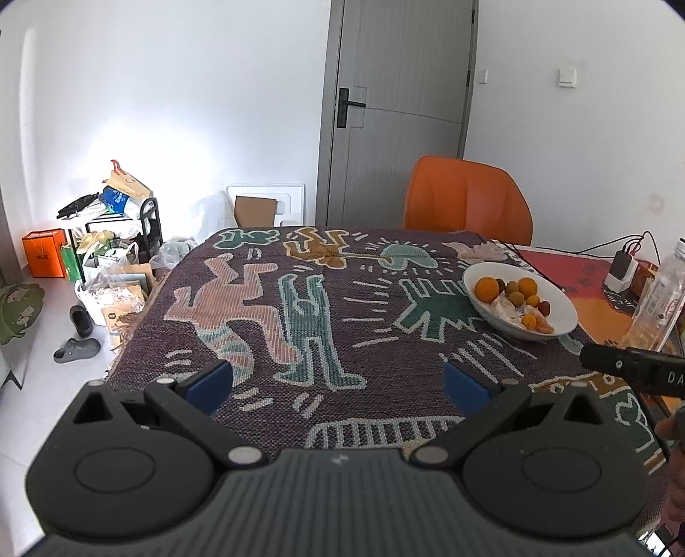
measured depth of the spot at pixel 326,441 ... 260 mm.
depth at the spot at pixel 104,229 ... 1541 mm.
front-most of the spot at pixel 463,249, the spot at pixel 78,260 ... The spot at pixel 463,249.
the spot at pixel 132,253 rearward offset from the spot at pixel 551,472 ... 1406 mm.
